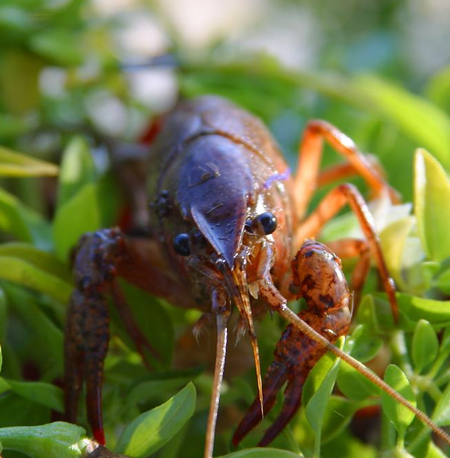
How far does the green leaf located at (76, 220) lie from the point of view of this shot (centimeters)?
18.9 centimeters
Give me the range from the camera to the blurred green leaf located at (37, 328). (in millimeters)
172 millimeters
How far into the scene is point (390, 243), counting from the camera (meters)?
0.170 meters
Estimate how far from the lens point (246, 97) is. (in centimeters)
24.5 centimeters
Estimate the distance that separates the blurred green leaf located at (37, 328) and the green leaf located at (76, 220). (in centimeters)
2.6 centimeters
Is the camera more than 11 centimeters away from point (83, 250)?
Yep
